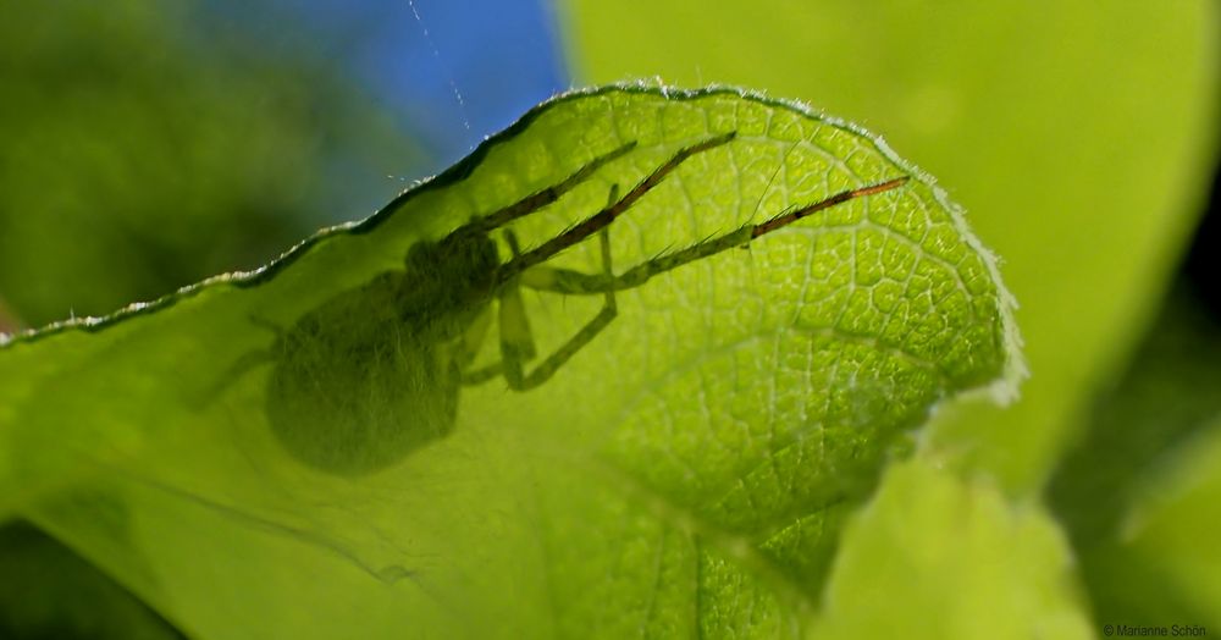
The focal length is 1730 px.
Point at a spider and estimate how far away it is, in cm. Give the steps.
Location: (442, 323)
Edge pixels: (271, 420), (901, 181)
Span in the image = √((901 − 271)² + (420 − 181)²) = 674 px
True span ≈ 1.9 cm
Distance = focal length × true span / span in the image = 1730 × 1.9 / 674 = 4.9 cm
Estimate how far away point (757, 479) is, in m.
0.05
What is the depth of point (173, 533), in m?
0.05
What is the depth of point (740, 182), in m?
0.05
